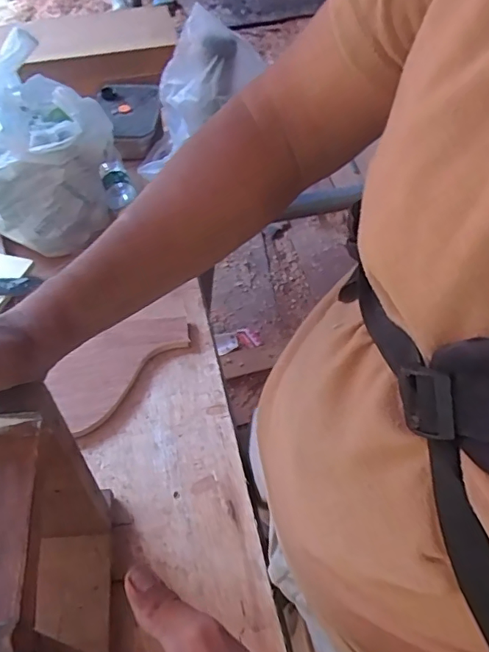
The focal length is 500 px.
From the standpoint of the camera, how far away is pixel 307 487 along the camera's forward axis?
11.24 inches

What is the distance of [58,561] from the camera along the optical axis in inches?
19.32

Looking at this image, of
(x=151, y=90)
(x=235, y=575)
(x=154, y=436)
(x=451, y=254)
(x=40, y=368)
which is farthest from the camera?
(x=151, y=90)

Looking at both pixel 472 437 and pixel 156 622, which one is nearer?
pixel 472 437

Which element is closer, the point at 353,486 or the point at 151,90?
the point at 353,486

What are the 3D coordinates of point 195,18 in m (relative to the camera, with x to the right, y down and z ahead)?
(-0.062, -0.382, 0.624)

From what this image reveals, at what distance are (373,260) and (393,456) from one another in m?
0.09

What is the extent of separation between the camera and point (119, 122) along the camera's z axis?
90.7 cm

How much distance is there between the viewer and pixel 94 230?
0.78 meters

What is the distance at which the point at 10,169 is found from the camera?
2.198ft

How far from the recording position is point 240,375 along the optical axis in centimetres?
144.5

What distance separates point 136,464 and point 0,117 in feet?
1.66

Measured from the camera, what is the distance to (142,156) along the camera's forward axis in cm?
91.2

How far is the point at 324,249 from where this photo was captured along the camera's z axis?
1742mm

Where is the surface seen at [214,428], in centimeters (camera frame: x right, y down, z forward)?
(-3.9, 12.8, 62.1)

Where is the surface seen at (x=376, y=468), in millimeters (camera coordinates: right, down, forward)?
(63, 69, 248)

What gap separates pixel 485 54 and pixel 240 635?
512 millimetres

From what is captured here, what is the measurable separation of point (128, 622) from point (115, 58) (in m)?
0.96

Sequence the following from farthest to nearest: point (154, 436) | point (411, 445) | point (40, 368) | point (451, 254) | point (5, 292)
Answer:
point (5, 292), point (154, 436), point (40, 368), point (411, 445), point (451, 254)

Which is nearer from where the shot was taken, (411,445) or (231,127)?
(411,445)

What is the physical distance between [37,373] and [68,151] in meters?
0.46

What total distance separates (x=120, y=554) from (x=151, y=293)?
0.32 m

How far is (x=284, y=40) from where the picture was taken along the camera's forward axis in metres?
2.43
